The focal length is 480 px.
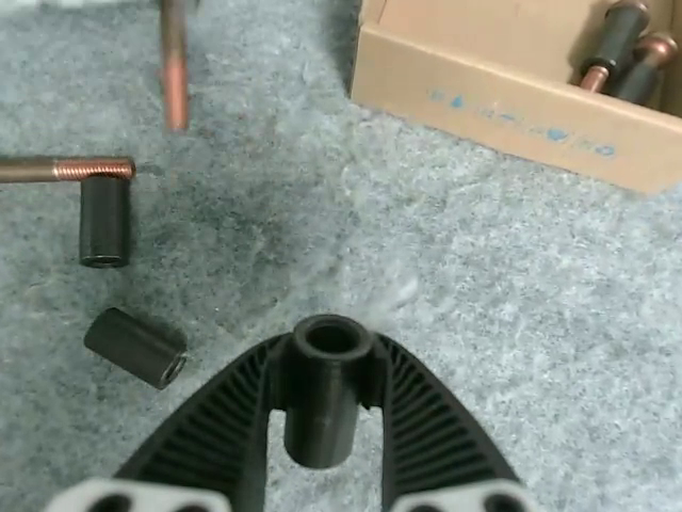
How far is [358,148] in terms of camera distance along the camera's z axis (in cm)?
22.1

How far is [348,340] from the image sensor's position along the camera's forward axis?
123 millimetres

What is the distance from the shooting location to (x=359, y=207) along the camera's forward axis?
8.40 inches

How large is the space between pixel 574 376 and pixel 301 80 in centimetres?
18.0

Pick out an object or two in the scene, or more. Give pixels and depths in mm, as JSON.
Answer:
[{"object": "black sleeve", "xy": [323, 410], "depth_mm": 116}, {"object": "loose sleeve", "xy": [106, 222], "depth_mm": 192}, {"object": "spare sleeve", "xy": [135, 346], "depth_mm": 182}]

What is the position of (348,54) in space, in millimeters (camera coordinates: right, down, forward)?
(-3, -97, 233)

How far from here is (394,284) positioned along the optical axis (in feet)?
0.676

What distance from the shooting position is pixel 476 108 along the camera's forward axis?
20.3 centimetres

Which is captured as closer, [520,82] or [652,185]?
[520,82]

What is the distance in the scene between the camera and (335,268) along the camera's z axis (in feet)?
0.674

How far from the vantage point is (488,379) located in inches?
7.91

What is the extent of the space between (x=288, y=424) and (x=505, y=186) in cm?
15.2

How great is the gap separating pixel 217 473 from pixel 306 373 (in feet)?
0.112

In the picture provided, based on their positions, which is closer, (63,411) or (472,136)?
(63,411)

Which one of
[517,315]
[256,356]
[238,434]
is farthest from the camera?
[517,315]

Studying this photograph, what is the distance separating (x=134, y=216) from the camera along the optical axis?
0.670 ft

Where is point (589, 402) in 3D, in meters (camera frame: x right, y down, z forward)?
(0.098, 0.061, 0.203)

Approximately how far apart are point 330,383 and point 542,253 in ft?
0.464
